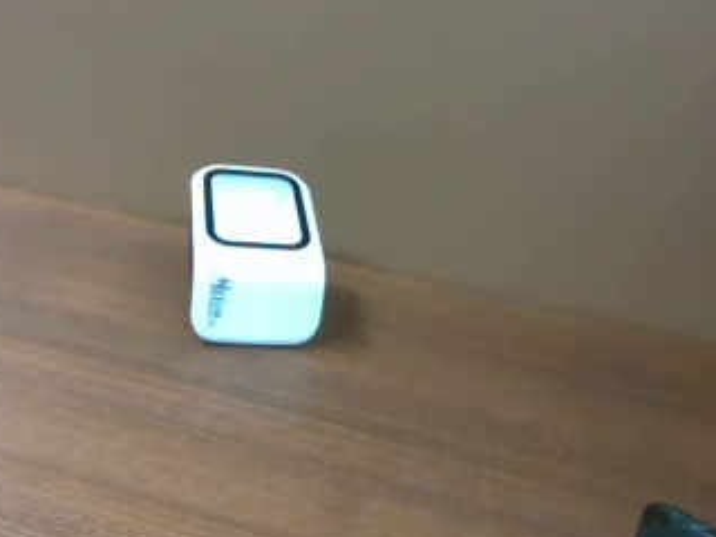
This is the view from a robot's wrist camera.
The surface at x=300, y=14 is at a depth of 0.564 meters.
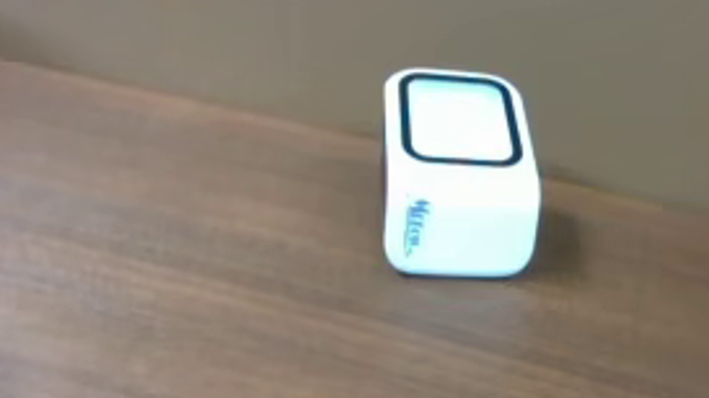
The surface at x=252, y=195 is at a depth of 0.567 meters.
